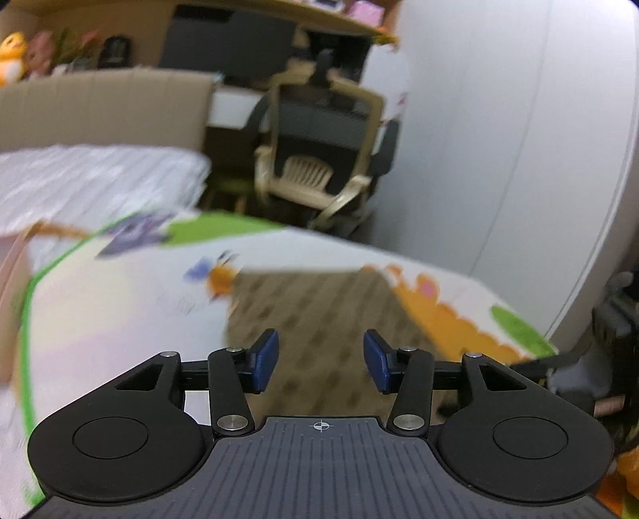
Give the pixel coordinates of a white wall. Answer: x=519, y=139
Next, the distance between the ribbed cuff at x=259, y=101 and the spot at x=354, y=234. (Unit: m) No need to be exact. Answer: Not visible
